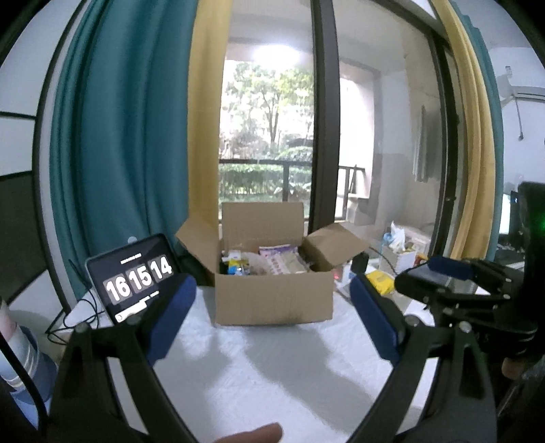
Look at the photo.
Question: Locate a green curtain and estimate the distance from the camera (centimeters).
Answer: (112, 143), 38.7 centimetres

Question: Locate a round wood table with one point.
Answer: This photo doesn't show any round wood table.

